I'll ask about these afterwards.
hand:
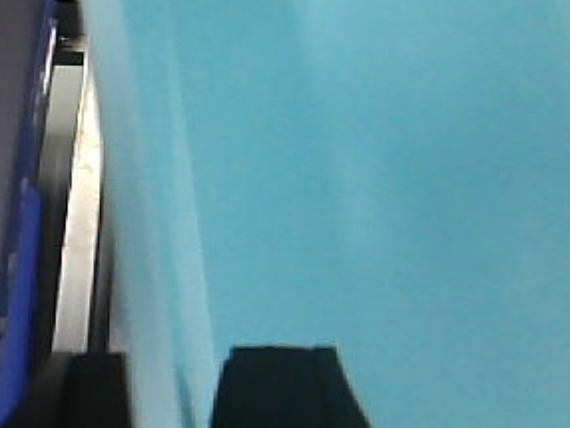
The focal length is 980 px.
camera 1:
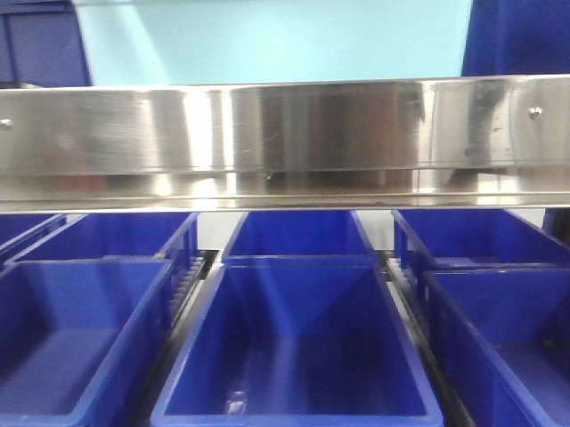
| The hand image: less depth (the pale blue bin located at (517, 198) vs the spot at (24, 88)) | the pale blue bin located at (517, 198) |
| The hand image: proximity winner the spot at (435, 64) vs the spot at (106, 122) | the spot at (106, 122) |
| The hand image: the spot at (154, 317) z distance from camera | 9.9 cm |
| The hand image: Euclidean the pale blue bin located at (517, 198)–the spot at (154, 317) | 12.7 cm |
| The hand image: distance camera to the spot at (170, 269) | 19.9 cm |
